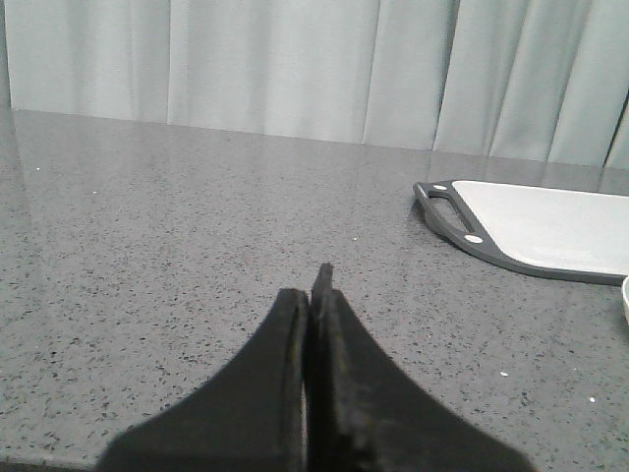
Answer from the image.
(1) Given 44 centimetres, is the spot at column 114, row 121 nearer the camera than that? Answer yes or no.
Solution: No.
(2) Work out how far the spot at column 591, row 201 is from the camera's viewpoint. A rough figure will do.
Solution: 57 centimetres.
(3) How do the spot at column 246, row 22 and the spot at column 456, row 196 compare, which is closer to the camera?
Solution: The spot at column 456, row 196.
